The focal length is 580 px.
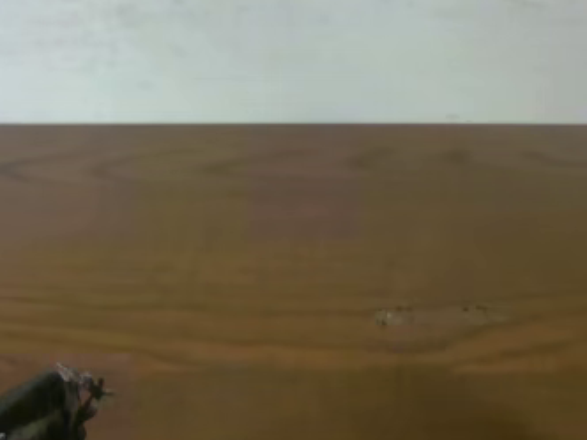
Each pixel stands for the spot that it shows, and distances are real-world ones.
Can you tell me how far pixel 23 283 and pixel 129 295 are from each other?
0.256 ft

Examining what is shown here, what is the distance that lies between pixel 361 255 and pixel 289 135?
8.68 inches

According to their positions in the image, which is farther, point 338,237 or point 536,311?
point 338,237

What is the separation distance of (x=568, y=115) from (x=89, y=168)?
0.485 meters

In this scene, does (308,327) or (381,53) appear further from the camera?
(381,53)

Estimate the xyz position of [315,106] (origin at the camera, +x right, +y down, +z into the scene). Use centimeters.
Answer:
(2.5, -12.0, 60.8)

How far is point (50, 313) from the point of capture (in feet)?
1.251

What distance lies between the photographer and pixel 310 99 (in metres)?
0.605

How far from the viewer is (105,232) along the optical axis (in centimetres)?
45.9

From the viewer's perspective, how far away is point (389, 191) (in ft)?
1.592

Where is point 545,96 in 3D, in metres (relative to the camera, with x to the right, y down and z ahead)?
(0.264, -0.130, 0.575)

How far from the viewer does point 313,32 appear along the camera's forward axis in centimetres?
56.8

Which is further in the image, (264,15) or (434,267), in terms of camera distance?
(264,15)

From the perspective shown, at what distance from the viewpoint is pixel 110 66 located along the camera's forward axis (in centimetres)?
60.9

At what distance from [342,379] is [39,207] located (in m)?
0.312

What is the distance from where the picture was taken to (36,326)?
0.372 metres

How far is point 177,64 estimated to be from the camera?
0.600 meters

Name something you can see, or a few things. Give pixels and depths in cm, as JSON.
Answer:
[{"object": "white wall", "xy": [361, 7], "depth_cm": 55.1}]
